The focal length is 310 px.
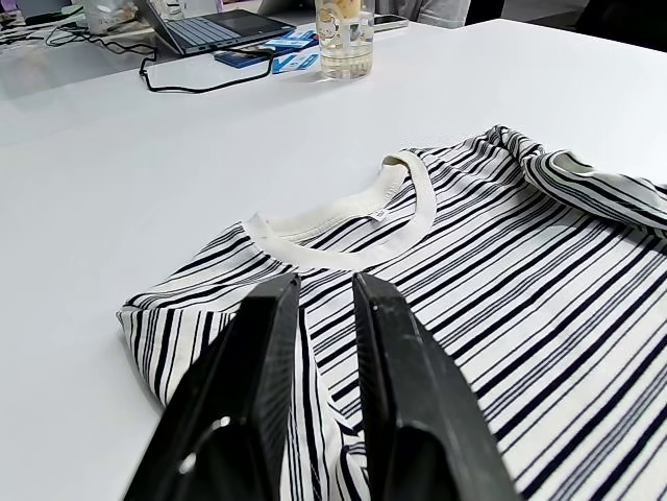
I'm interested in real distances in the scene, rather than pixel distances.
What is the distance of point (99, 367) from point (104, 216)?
154mm

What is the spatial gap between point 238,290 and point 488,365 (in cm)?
15.1

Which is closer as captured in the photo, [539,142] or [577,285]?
[577,285]

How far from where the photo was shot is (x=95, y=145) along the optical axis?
1.197 ft

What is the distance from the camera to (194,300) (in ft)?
0.643

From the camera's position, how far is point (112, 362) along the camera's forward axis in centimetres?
18.0

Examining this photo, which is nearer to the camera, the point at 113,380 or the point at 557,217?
the point at 113,380

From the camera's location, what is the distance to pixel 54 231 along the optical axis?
0.264 meters

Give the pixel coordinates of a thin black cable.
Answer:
(197, 91)

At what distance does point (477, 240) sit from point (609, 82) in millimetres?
406

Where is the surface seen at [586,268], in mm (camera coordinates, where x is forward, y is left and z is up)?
(206, -164, 0)

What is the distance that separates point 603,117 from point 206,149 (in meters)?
0.448

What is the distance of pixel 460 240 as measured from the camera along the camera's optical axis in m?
0.230

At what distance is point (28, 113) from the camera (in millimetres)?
450

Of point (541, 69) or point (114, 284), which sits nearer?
point (114, 284)

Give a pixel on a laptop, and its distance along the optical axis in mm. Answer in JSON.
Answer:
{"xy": [215, 26], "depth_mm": 712}

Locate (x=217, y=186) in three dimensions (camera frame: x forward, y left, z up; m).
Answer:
(0.298, 0.111, 0.077)

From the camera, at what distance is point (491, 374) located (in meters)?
0.163

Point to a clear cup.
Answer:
(346, 42)

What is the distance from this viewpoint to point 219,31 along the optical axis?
2.221 feet
